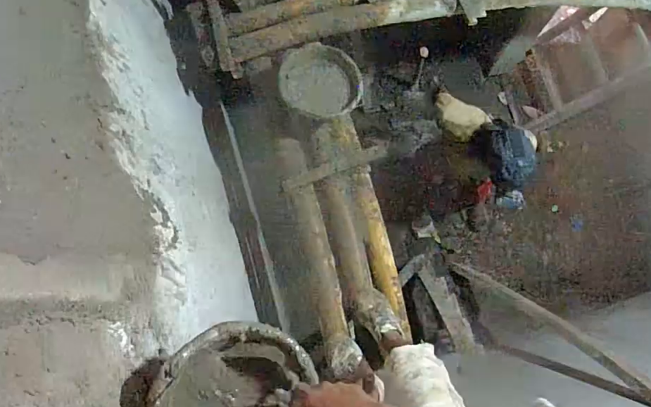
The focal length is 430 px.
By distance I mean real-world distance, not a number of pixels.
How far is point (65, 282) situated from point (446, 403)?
613 millimetres

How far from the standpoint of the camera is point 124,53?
978 mm

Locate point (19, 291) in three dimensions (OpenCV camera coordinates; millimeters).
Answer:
(-326, 86, 375)

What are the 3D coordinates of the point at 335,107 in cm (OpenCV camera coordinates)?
(4.2, -30.7, 138.1)

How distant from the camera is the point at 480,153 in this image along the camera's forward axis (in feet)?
9.72

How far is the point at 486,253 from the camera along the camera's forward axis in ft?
9.27

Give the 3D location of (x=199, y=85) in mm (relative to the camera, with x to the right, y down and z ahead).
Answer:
(-469, -479, 1627)

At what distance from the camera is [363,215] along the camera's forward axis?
1452 millimetres

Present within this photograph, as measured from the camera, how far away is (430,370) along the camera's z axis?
779 mm

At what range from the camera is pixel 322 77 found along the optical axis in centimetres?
138.8

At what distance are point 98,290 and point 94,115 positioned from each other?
14.14 inches

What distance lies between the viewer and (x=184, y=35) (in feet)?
5.08

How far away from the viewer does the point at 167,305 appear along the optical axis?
80.2 cm

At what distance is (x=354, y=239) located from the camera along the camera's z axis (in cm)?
143.3
